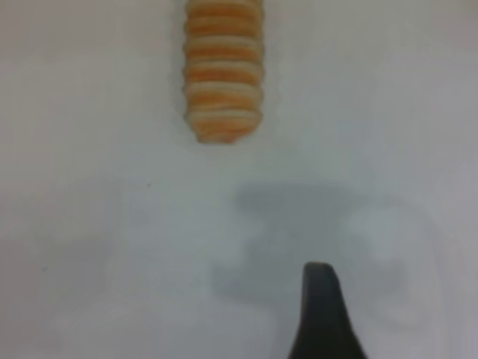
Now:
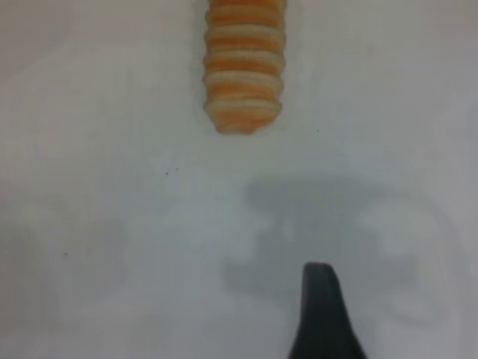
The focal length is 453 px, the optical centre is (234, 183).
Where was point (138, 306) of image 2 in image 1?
[122, 321]
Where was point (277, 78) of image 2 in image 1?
[257, 87]
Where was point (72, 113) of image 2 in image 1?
[50, 126]
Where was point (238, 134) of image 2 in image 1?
[220, 144]
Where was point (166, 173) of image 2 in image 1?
[148, 185]
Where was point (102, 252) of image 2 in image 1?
[84, 267]
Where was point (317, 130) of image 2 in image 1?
[298, 138]
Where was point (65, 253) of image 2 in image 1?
[45, 269]
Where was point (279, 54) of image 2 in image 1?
[258, 64]
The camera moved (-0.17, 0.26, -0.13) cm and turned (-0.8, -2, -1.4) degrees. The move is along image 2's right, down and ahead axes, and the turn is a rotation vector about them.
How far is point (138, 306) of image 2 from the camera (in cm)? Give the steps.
Match in image 1: (122, 321)
Lens distortion: small
Corrected for the turn = (122, 321) rotated by (0.8, 2, 1.4) degrees = (136, 310)
Disparity in y = 310 − 306 = 4 px, too small to triangulate
Depth ≈ 36.8 cm
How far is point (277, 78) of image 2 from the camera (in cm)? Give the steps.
Match in image 1: (257, 87)
Lens distortion: small
Corrected for the turn = (257, 87) rotated by (0.8, 2, 1.4) degrees = (275, 81)
Disparity in y = 81 − 78 = 3 px, too small to triangulate
Depth ≈ 34.6 cm
